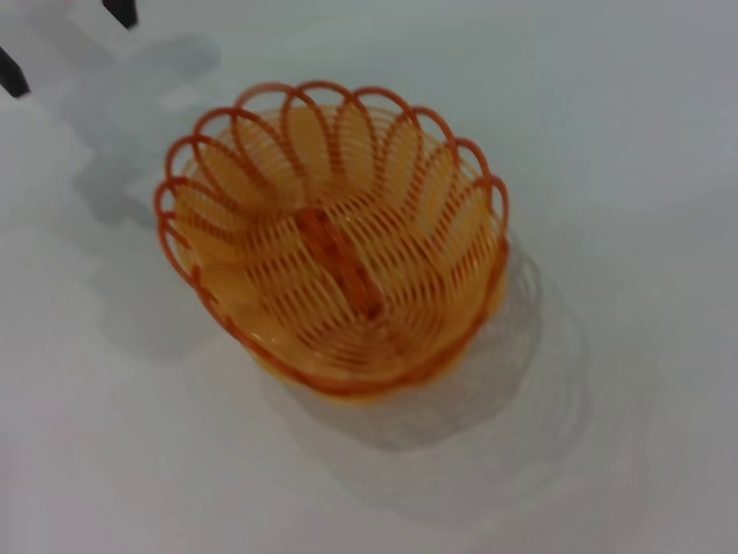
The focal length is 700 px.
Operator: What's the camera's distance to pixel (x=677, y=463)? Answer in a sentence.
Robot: The distance from the camera to pixel (x=677, y=463) is 26.3 cm.
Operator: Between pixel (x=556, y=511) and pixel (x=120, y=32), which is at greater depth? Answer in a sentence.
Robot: Measured from the camera, the farther of pixel (x=556, y=511) and pixel (x=120, y=32) is pixel (x=120, y=32).
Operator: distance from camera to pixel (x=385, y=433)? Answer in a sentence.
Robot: The z-distance from the camera to pixel (x=385, y=433) is 28.2 cm.
